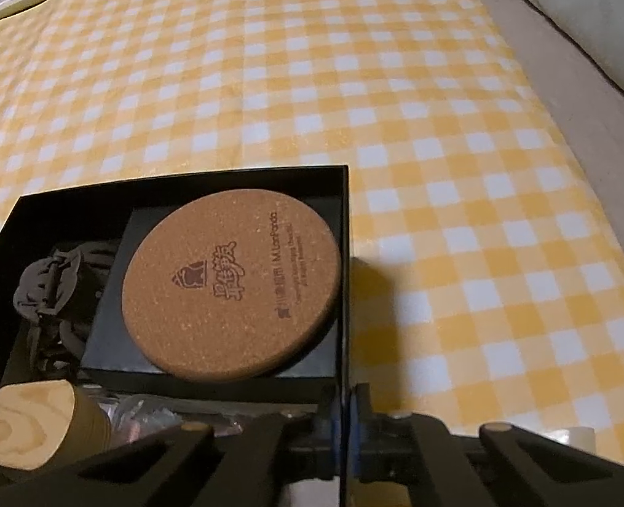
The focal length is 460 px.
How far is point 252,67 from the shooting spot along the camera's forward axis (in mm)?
376

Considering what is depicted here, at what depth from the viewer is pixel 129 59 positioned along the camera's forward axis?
1.366 feet

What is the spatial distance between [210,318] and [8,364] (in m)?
0.14

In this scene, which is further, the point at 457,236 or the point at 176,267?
the point at 457,236

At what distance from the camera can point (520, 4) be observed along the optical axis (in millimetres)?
427

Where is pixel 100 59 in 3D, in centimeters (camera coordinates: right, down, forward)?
(-23.2, -21.1, 42.7)

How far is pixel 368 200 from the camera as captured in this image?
0.28m

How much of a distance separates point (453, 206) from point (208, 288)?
0.532 ft

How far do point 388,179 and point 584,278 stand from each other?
0.453 feet

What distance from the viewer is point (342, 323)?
6.58 inches

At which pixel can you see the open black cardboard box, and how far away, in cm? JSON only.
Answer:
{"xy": [347, 247], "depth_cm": 18.6}

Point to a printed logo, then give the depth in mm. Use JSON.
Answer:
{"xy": [232, 284], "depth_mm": 185}

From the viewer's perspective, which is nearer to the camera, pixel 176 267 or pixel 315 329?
pixel 315 329

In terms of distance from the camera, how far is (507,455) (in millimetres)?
72

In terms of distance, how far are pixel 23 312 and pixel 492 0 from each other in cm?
52.4

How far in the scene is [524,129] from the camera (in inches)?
12.03

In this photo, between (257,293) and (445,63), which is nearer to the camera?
(257,293)

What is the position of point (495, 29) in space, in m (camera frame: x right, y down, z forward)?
(0.178, -0.228, 0.393)

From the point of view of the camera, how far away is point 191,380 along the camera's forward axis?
166 mm
